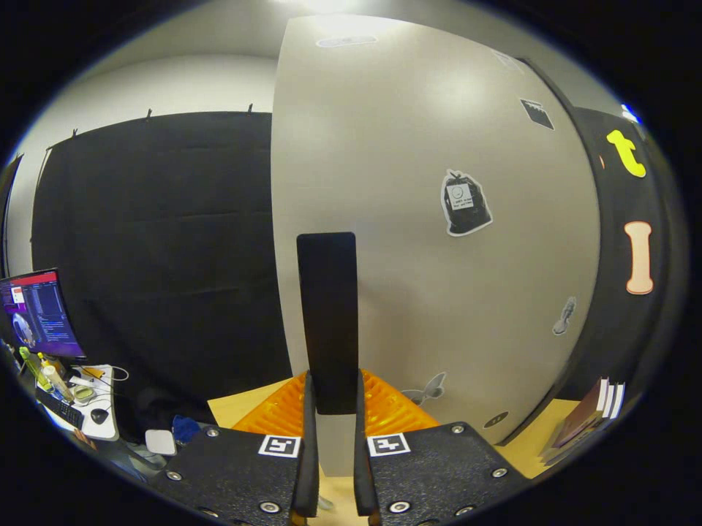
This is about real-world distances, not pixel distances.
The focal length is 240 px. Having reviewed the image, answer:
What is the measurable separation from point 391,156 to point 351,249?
8.9 centimetres

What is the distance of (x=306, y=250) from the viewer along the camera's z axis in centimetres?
11.6

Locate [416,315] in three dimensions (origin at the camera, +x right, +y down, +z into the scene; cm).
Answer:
(4.4, 4.0, 15.3)

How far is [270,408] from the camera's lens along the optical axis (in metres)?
0.088

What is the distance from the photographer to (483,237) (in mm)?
146

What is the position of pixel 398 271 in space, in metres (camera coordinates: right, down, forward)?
(0.031, 0.006, 0.153)

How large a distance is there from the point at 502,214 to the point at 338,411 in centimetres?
18.8

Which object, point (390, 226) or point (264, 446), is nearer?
point (264, 446)

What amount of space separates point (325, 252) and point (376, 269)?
0.048 metres

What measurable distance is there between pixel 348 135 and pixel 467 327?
0.581 ft

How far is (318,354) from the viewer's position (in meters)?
0.123

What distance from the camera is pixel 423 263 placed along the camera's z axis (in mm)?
152

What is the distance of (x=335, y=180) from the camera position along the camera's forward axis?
0.496 feet

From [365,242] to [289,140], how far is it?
0.335 ft

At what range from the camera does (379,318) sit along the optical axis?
0.154 m

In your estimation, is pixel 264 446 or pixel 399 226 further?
pixel 399 226

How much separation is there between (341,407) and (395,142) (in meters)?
0.209

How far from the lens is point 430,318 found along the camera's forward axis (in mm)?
152

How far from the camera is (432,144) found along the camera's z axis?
146mm

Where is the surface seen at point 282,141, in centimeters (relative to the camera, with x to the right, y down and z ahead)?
(-4.9, -10.3, 15.0)
